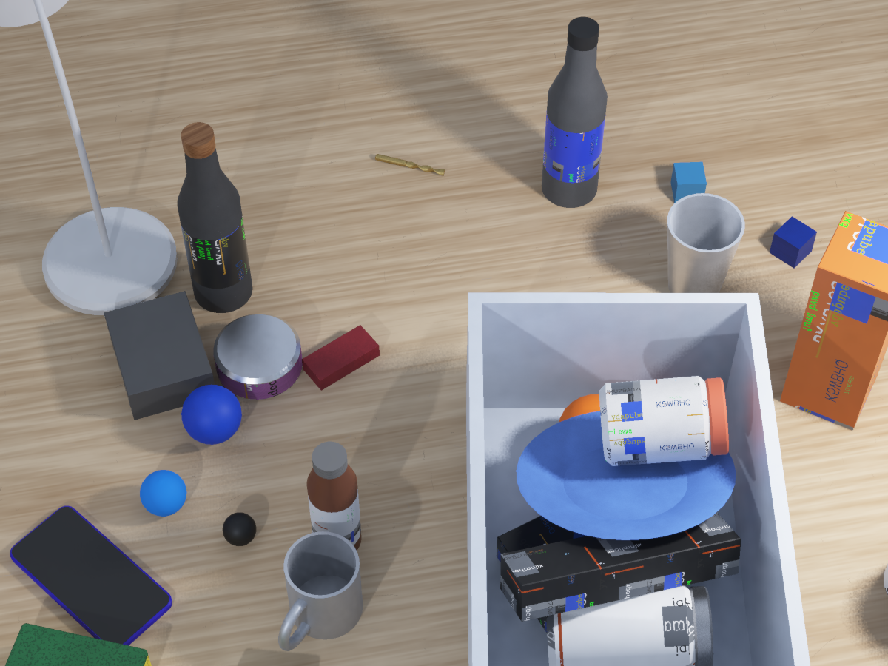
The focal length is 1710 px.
What's the depth to the block at (340, 357)? Tell me briefly.

About 1.68 m.

What's the distance between the bottle at (334, 493) and the block at (340, 357)? Tell me briefly.

They're about 0.23 m apart.

How far does the camera sit from the bottle at (334, 493)? Tell me briefly.

I'd say 1.48 m.

Estimate depth: the box at (158, 353). Tell me briefly.

1.65 m from the camera.

At what distance from the camera does the mug at (321, 575) appear? Tell me briefly.

1.55 m or so.

If I'm looking through this camera, how far away is the spot at (524, 508)? Tell me briefly.

Its depth is about 1.59 m.

What distance separates the spot at (501, 385) from the camera? Tell me briefly.

That's 1.63 m.

